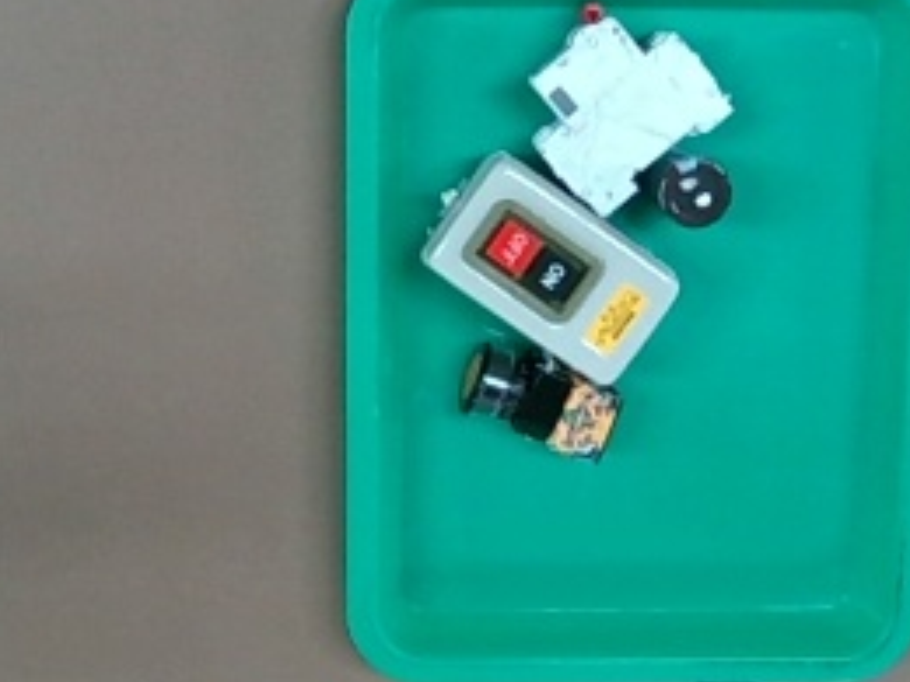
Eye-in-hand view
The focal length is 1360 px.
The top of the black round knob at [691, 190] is 0.046 meters above the work surface.
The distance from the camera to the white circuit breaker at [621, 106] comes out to 0.573 meters.
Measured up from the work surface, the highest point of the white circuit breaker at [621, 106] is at 0.035 meters.
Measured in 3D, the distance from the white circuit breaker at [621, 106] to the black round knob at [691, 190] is 0.046 meters.
